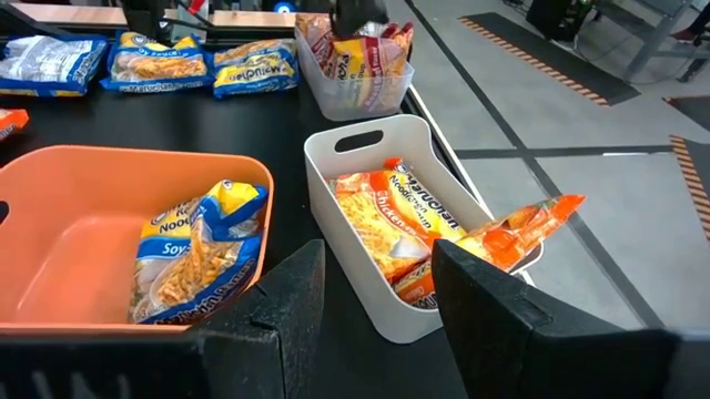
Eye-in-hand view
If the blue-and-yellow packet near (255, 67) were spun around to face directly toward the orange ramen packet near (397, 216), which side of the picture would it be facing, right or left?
right
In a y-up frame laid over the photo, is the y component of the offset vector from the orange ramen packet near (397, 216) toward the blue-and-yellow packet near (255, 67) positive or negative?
positive
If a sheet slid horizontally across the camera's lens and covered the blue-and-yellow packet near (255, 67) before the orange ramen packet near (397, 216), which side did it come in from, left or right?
left
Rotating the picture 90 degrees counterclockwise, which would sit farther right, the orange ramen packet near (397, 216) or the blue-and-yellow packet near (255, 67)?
the orange ramen packet
